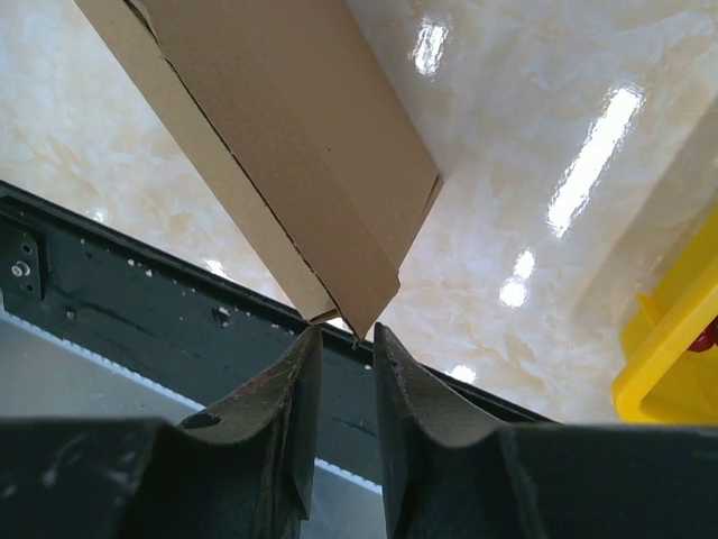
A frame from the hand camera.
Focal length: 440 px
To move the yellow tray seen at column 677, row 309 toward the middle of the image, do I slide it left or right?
left
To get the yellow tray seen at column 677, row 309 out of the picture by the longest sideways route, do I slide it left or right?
left
